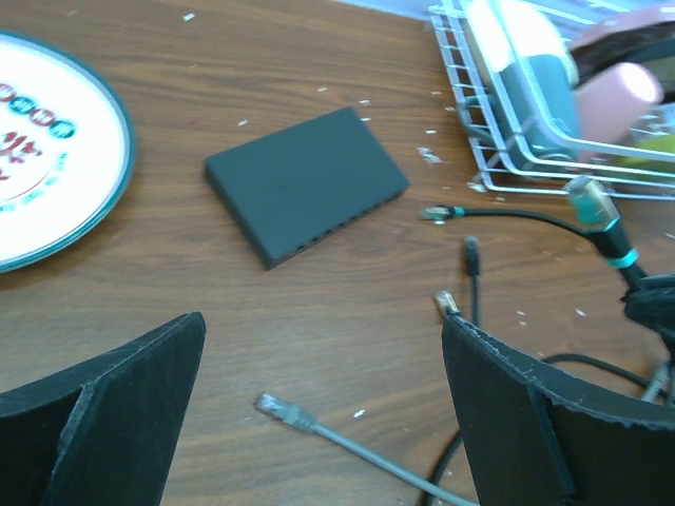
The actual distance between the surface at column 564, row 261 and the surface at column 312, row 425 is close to 13 inches.
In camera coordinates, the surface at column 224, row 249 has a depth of 13 inches.
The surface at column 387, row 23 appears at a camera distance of 20 inches.
